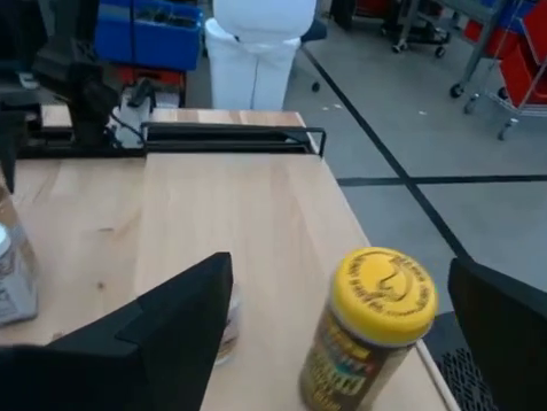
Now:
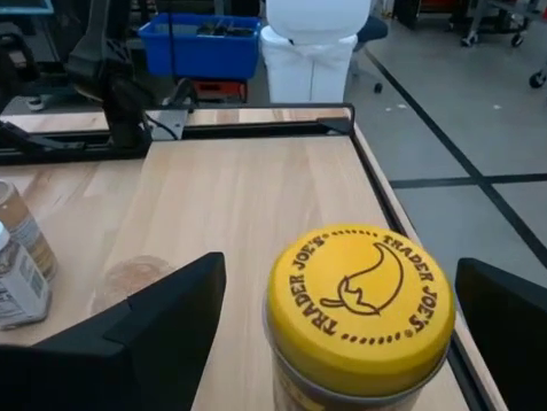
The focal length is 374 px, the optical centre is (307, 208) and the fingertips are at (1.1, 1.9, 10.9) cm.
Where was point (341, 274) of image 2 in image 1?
[379, 279]
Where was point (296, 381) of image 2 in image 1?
[355, 339]
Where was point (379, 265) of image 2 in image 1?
[396, 273]
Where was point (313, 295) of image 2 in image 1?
[367, 290]
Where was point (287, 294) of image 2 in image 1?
[349, 290]
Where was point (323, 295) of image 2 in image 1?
[373, 290]
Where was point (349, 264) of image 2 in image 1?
[381, 273]
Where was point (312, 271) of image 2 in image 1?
[364, 277]
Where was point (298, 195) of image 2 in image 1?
[285, 206]
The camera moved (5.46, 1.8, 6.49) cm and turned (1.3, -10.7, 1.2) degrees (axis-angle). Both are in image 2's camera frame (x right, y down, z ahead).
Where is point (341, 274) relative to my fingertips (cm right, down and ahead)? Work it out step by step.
In image 1: (379, 279)
Lens distortion: small
Corrected for the turn = (379, 279) rotated by (-1.3, 10.7, -1.2) degrees = (457, 290)
Disparity in x = 457 − 341 = 116 px
Pixels from centre = 457 − 307 = 150 px
Depth = (focal length × move right − pixels from centre × move ahead) ÷ disparity = (374 × 5.46 − 150 × 6.49) ÷ 116 = (2042.04 − 973.5) ÷ 116 = 1068.54 ÷ 116 = 9.2 cm
Right of the camera = (x − centre x) × depth ÷ focal length = (341 − 307) × 9.2 ÷ 374 = 0.8 cm
Down from the camera = (y − centre y) × depth ÷ focal length = (274 − 208) × 9.2 ÷ 374 = 1.6 cm
From the fingertips = (right, down, depth) − fingertips = (0.8, 1.6, 9.2) − (1.1, 1.9, 10.9) = (-0.3, -0.3, -1.7) cm
If I closed now, would that point be between the fingertips? yes
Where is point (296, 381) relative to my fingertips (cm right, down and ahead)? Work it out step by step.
In image 1: (355, 339)
Lens distortion: small
Corrected for the turn = (355, 339) rotated by (-1.3, 10.7, -1.2) degrees = (432, 353)
Disparity in x = 432 − 296 = 136 px
Pixels from centre = 432 − 307 = 125 px
Depth = (focal length × move right − pixels from centre × move ahead) ÷ disparity = (374 × 5.46 − 125 × 6.49) ÷ 136 = (2042.04 − 811.25) ÷ 136 = 1230.79 ÷ 136 = 9.0 cm
Right of the camera = (x − centre x) × depth ÷ focal length = (296 − 307) × 9.0 ÷ 374 = -0.3 cm
Down from the camera = (y − centre y) × depth ÷ focal length = (381 − 208) × 9.0 ÷ 374 = 4.2 cm
From the fingertips = (right, down, depth) − fingertips = (-0.3, 4.2, 9.0) − (1.1, 1.9, 10.9) = (-1.4, 2.3, -1.9) cm
If I closed now, would that point be between the fingertips? maybe
